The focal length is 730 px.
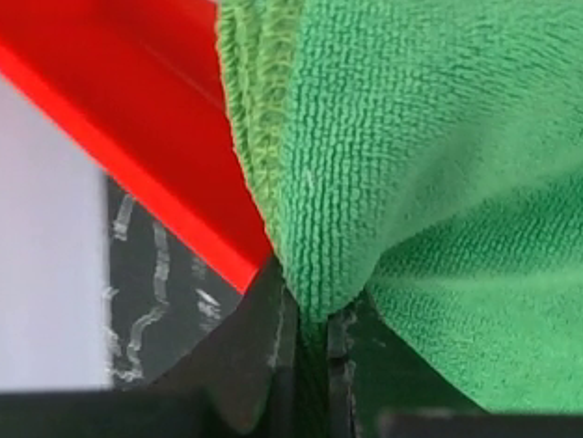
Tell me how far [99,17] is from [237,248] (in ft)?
0.549

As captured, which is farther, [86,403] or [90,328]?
[90,328]

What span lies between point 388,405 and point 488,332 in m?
0.098

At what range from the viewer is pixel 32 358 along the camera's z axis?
0.445 meters

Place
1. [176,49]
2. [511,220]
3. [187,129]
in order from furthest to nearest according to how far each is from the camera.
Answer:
[176,49] → [187,129] → [511,220]

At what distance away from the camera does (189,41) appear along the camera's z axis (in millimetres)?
349

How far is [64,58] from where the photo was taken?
32.8 cm

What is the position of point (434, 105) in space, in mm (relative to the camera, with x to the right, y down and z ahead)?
(25, -20, 126)

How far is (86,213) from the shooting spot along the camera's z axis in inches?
16.78

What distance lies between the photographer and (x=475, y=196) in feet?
0.491

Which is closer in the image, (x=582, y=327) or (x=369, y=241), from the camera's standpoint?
(x=369, y=241)

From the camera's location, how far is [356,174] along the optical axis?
0.118 metres

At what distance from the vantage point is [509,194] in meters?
0.155

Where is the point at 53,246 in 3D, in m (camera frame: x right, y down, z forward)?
(-0.141, 0.016, 0.439)

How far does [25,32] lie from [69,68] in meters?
0.031

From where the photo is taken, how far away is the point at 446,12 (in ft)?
0.416

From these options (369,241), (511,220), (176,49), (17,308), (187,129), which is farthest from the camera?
(17,308)

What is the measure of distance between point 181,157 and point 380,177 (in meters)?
0.191

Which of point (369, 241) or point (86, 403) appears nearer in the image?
point (86, 403)

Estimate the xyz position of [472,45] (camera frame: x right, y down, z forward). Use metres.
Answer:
(0.032, -0.031, 0.127)

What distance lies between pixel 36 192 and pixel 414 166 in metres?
0.347

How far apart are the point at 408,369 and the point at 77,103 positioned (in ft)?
0.819

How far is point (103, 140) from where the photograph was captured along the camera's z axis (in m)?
0.295
